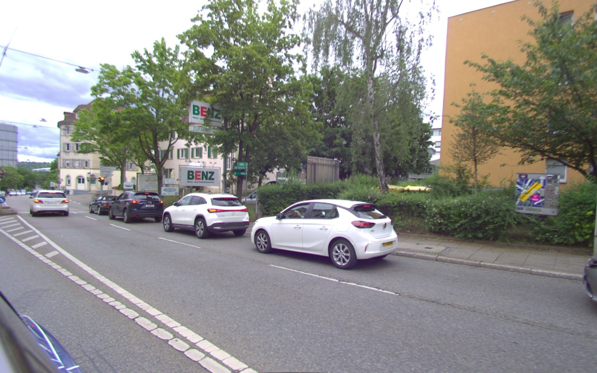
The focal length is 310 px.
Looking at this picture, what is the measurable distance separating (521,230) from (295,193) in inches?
392

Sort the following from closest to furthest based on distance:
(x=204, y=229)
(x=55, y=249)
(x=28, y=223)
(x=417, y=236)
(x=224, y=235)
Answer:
(x=55, y=249)
(x=417, y=236)
(x=204, y=229)
(x=224, y=235)
(x=28, y=223)

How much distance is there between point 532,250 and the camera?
7.57 m

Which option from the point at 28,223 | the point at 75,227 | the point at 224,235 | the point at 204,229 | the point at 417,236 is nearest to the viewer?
the point at 417,236

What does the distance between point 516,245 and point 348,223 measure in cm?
501

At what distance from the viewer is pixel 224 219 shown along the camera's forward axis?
10.9 metres

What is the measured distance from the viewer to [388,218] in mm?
6848

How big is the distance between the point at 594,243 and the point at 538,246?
107 cm

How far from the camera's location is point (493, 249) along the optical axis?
7925 mm

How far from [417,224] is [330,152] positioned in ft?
45.8

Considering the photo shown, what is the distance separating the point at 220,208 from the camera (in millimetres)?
10736

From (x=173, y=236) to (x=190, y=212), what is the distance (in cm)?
106

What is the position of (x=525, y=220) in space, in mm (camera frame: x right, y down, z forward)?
(5937, 873, 7942)

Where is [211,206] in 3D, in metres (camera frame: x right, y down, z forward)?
(-2.83, 0.70, 10.71)

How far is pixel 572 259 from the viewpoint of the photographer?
6687mm

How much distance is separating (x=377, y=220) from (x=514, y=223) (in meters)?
4.30

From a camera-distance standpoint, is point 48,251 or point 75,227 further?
point 75,227

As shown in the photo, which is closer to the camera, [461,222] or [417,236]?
[461,222]

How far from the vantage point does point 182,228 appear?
1185cm

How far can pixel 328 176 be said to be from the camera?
22.0 meters

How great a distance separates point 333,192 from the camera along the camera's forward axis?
19.3 metres

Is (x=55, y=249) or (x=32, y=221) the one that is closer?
(x=55, y=249)

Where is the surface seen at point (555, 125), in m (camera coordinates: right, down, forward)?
(7.14, -1.58, 8.45)
